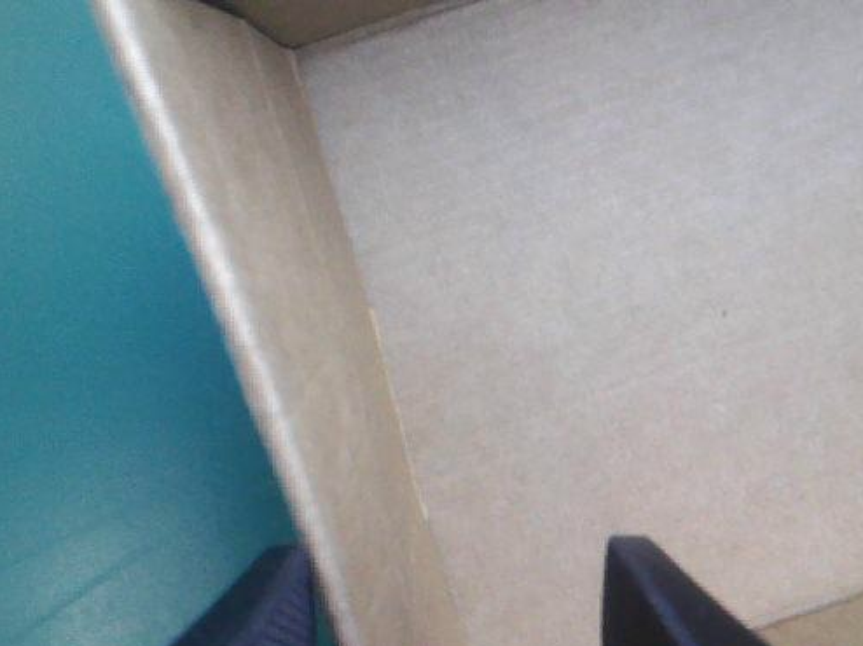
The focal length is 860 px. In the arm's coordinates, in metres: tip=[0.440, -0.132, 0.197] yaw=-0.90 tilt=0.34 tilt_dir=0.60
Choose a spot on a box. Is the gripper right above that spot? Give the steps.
Box: pixel (657, 178)
Where the gripper would land: (448, 495)
Offset right in the picture ≈ 0.050 m
Offset up in the picture ≈ 0.075 m
Picture right, in the arm's axes = (cos(yaw), sin(yaw)) = (cos(-0.90), sin(-0.90)) = (0.622, -0.783)
Picture up, in the arm's axes = (-sin(yaw), cos(yaw)) = (0.783, 0.622)
Move = offset right · picture right + offset up · picture up = 0.050 · (0.622, -0.783) + 0.075 · (0.783, 0.622) = (0.090, 0.007) m
New position = tip + move = (0.440, -0.132) + (0.090, 0.007) = (0.530, -0.125) m
Length of the move = √(0.090² + 0.007²) = 0.090 m
Lined up (within 0.02 m)? 0.090 ≥ 0.02, so no
